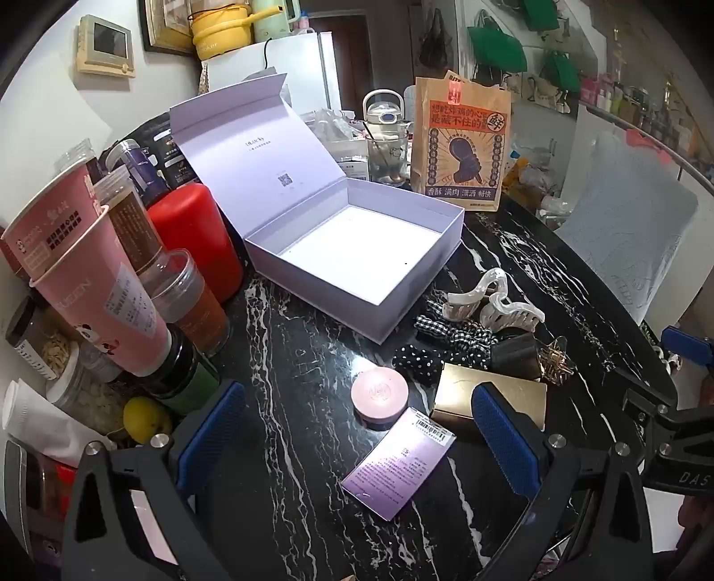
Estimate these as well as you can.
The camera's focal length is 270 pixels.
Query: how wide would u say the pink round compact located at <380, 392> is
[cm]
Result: 4.9 centimeters.
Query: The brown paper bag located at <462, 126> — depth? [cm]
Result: 33.9 centimeters.
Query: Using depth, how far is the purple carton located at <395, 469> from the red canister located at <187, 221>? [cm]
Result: 32.1 centimeters.
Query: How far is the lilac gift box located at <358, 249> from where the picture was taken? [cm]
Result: 39.4 centimeters.
